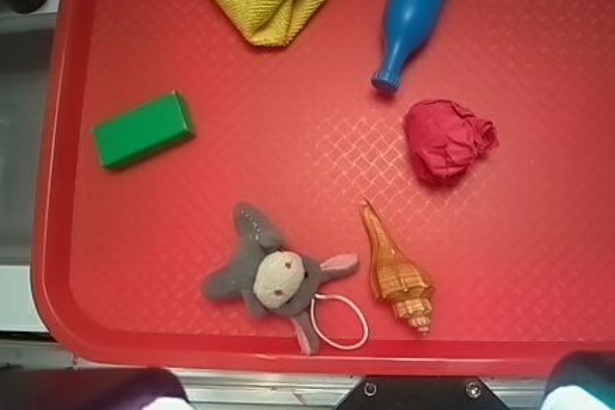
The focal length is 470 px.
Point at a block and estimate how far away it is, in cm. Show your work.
Position in the image: (142, 129)
Opposite edges: (95, 152), (187, 111)
Size in the image = sqrt((187 - 95)**2 + (152 - 111)**2) = 101 px
Actual size ~ 6.7 cm
Depth = focal length * actual size / size in the image = 470 * 6.7 / 101 = 31.2 cm
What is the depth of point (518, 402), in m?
0.287
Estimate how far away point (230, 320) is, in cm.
29.7
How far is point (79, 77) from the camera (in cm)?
31.4
